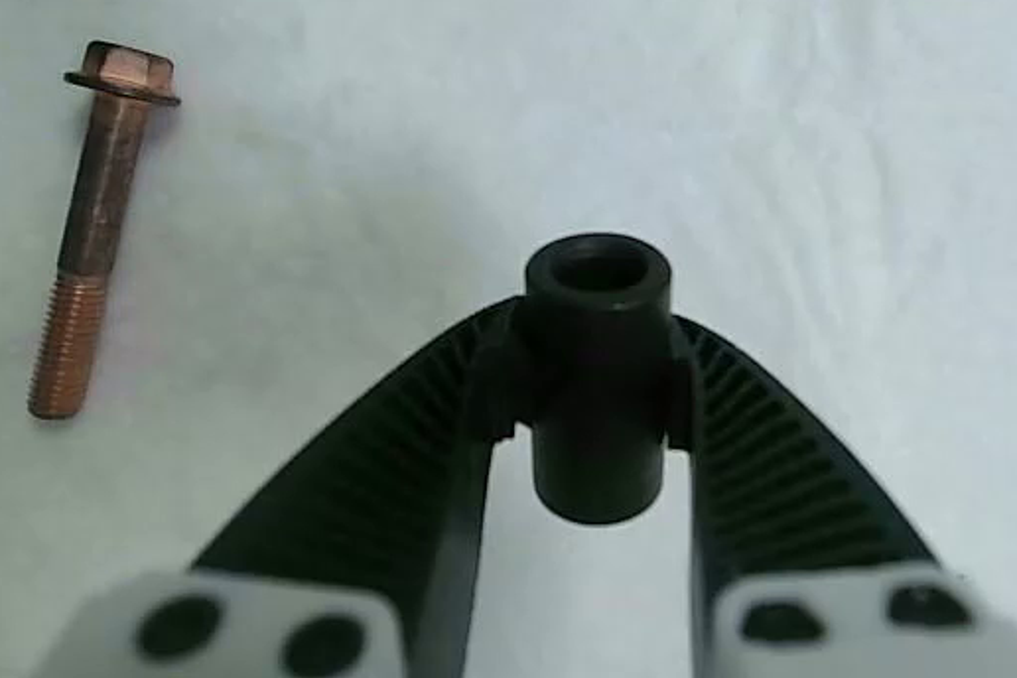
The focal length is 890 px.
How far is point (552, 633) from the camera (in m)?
0.18
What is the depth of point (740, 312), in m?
0.18
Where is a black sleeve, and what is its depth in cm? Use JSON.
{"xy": [598, 375], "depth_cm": 12.2}
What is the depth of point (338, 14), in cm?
18.5
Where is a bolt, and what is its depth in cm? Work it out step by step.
Position in the image: (101, 227)
Endpoints: (86, 398), (127, 47)
Apparent size = √((127 - 86)² + (398 - 47)²) = 353 px
Real size ≈ 7.1 cm
Distance from the camera = focal length · real size / apparent size = 890 · 7.1 / 353 = 17.9 cm
